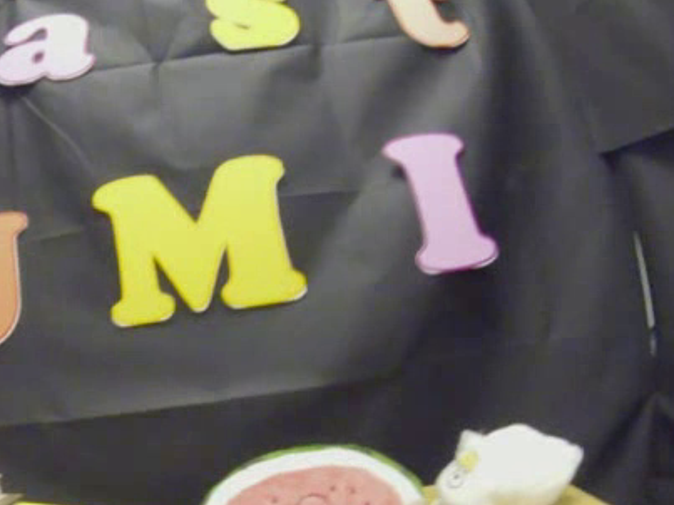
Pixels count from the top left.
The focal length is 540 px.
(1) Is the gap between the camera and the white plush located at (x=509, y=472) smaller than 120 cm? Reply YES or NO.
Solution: YES
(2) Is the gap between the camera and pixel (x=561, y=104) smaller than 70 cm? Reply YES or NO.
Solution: NO
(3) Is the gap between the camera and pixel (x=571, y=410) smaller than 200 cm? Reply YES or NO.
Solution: YES
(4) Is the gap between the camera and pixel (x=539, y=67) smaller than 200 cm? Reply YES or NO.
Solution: YES
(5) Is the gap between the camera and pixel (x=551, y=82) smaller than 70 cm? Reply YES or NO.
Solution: NO
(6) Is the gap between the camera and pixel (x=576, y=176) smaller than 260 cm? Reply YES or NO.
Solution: YES
